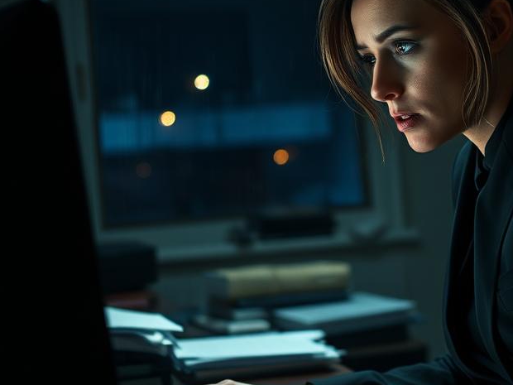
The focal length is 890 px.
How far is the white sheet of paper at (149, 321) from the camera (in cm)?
145.6
